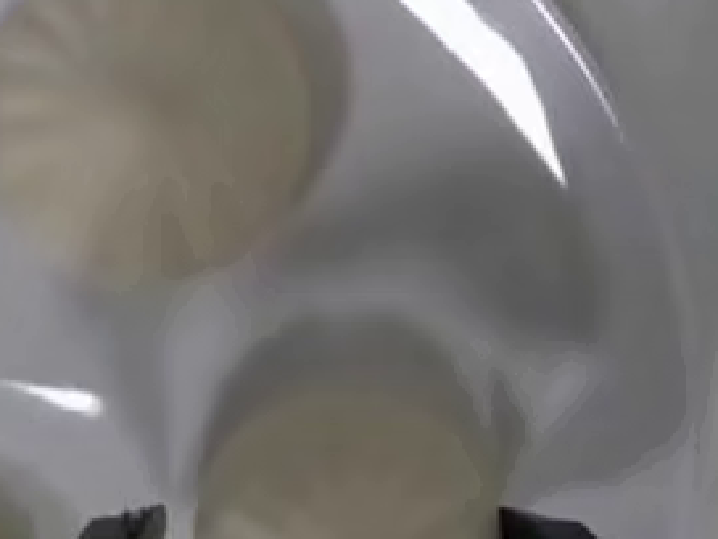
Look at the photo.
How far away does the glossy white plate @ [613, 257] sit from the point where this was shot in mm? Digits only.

225

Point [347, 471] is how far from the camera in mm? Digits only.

224

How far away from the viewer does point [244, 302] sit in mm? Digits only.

232

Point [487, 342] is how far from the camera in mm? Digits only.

236

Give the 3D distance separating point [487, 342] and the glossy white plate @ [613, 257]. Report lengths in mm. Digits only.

39

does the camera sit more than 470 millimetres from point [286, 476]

no

